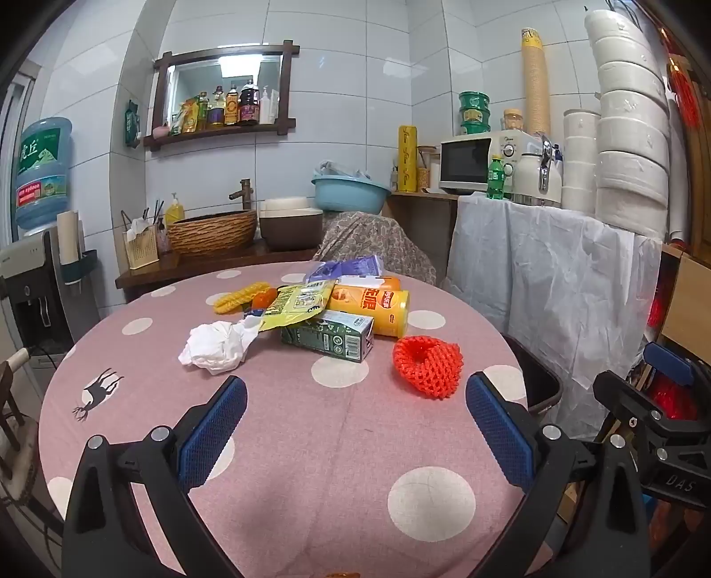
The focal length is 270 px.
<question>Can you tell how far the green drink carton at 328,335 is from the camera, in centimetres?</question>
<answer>approx. 33.1 centimetres</answer>
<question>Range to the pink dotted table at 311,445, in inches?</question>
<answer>approx. 8.5 inches</answer>
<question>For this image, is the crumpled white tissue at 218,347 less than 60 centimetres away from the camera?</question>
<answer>yes</answer>
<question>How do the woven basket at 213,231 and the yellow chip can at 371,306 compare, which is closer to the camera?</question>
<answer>the yellow chip can</answer>
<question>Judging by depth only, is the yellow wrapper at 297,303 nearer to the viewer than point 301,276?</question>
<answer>yes</answer>
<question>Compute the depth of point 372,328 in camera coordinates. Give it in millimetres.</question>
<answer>approx. 373 millimetres</answer>
